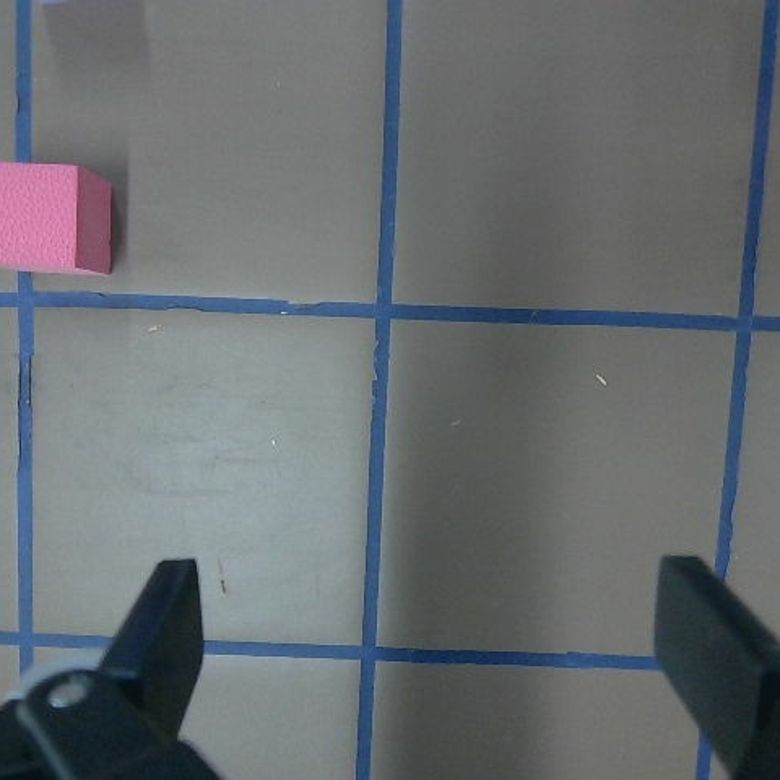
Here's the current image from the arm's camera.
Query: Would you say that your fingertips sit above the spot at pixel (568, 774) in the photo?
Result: yes
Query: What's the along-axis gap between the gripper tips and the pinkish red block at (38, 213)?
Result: 12 in
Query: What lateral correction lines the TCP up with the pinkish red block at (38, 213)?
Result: left: 8 in
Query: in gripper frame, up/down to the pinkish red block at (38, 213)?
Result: up: 3 in
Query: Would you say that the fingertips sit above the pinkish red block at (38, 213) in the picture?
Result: no
